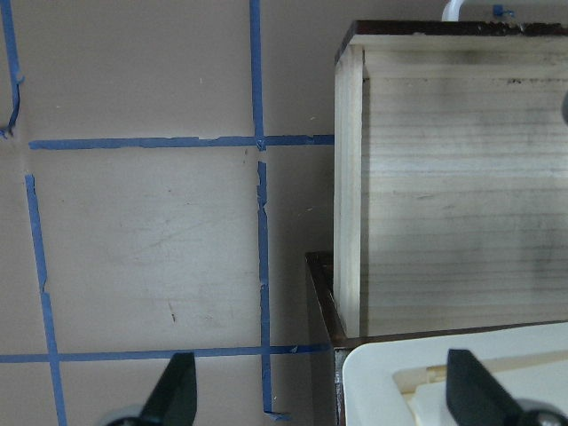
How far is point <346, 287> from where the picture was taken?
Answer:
285 millimetres
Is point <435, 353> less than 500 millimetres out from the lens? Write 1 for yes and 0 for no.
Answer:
1
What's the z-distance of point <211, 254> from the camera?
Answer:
451 millimetres
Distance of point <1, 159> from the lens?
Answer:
423 millimetres
